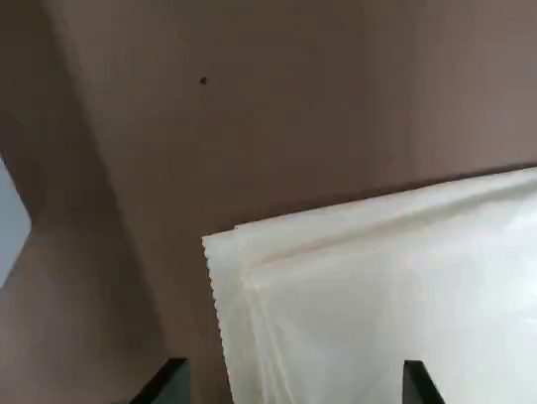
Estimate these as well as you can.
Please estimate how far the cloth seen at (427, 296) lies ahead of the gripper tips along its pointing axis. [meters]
0.128
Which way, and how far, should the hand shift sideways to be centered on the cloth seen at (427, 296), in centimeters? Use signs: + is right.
8.6
